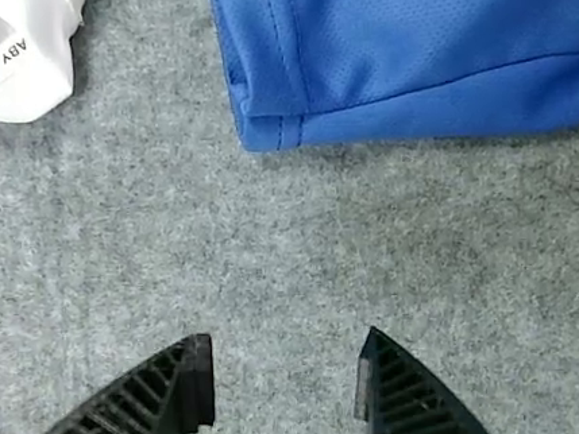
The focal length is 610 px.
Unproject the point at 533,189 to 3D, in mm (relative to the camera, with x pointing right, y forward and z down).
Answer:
(71, 186, -8)

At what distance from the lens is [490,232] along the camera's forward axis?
18.6 centimetres

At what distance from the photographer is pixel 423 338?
0.186m

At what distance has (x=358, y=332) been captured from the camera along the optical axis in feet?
0.614

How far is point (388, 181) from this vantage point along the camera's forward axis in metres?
0.188

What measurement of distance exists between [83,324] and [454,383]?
0.116 metres

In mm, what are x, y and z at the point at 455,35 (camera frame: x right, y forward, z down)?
(44, 171, -48)

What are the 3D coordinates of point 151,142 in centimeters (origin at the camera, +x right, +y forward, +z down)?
(-4.3, 19.0, -2.3)

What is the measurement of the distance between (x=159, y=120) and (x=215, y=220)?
3.6 centimetres

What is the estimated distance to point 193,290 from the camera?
0.189 metres

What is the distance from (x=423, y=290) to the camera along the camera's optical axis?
18.7 cm

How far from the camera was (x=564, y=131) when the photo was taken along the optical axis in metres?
0.186

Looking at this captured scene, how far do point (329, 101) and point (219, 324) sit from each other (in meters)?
0.075

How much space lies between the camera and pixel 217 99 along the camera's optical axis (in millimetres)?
190

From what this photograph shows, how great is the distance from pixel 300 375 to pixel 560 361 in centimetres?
7.6

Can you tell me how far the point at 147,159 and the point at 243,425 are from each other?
88 millimetres

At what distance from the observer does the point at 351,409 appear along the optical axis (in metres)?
0.187

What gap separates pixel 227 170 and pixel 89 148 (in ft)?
0.146
